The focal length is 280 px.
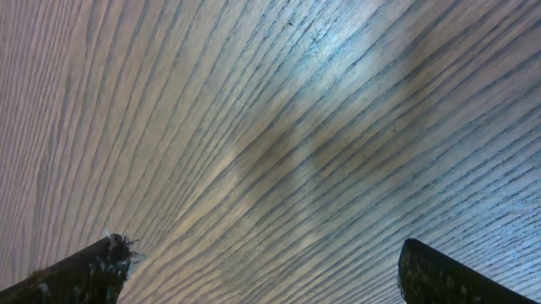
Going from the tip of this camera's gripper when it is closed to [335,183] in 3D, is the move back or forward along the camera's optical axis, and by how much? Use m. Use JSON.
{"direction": "forward", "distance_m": 0.046}

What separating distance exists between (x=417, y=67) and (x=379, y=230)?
0.265 feet

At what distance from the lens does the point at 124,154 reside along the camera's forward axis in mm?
188

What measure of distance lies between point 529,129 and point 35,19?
27.4 centimetres

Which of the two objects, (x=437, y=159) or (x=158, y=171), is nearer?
(x=437, y=159)

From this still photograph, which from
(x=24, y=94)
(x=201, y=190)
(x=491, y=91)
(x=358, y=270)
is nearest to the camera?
(x=491, y=91)

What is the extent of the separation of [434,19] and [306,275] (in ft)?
0.481

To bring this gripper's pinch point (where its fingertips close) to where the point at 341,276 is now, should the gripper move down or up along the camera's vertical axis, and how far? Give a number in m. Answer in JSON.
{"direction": "down", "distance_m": 0.038}

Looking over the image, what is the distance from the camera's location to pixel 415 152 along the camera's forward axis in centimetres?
12.2

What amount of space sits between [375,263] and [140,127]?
161 millimetres

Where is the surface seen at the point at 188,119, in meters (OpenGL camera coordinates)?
(-0.047, 0.018, -0.160)

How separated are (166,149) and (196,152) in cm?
2.3

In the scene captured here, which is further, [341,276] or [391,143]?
[341,276]

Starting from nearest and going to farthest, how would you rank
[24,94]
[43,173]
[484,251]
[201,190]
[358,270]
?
[484,251] → [358,270] → [201,190] → [24,94] → [43,173]

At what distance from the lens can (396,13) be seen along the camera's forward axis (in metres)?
0.108

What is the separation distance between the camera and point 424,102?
11.4 cm

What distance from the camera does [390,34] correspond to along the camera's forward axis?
0.111 metres

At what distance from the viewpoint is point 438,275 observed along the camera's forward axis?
0.074 metres

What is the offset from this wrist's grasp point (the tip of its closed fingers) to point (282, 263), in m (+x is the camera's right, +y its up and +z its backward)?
(0.009, -0.035, -0.075)

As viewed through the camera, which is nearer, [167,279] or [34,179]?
[167,279]

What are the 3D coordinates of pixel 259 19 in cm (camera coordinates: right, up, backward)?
(-0.4, 6.1, -12.7)

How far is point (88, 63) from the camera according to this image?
173mm

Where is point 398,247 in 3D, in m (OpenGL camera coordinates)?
(0.067, -0.050, -0.140)

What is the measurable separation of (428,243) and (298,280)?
0.257 feet

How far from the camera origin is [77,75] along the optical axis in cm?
18.0

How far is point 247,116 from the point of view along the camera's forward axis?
0.478 feet

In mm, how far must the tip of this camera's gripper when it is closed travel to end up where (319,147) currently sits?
62
